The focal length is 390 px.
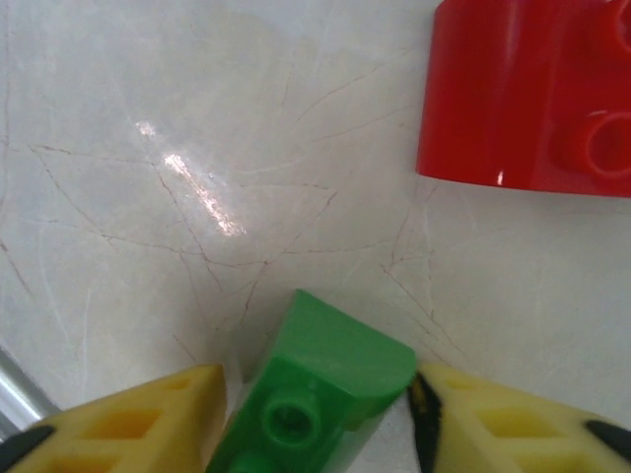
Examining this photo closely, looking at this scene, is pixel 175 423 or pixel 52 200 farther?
pixel 52 200

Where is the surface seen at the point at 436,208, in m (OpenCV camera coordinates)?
(0.027, -0.006, 0.082)

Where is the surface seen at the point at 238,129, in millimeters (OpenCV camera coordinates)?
(-16, -23, 82)

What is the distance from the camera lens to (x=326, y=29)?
76 mm

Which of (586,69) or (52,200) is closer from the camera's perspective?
(586,69)

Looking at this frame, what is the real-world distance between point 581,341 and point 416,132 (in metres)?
0.060

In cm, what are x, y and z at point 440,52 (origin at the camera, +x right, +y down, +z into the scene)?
(2.3, -3.4, 7.0)

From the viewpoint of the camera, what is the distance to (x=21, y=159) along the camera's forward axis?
0.294ft

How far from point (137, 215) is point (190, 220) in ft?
0.043

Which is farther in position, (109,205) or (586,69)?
(109,205)

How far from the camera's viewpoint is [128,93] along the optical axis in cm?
8.3

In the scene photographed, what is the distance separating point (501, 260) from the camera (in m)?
0.083

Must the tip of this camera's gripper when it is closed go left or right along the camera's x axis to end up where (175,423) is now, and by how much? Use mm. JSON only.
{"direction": "left", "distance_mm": 24}

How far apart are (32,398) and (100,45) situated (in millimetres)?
95

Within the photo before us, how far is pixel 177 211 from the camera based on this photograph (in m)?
0.088

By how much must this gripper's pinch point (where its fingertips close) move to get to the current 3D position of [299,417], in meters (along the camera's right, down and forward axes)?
(-0.004, -0.002, -0.022)

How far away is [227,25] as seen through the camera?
78 mm

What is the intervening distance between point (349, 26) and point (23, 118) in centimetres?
7.5

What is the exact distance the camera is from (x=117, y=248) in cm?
9.3

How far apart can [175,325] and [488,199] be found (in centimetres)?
7.8

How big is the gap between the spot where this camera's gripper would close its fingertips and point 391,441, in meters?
0.026

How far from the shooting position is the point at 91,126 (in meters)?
0.086

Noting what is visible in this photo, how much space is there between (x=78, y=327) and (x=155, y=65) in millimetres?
68

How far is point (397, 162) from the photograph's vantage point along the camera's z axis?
81mm
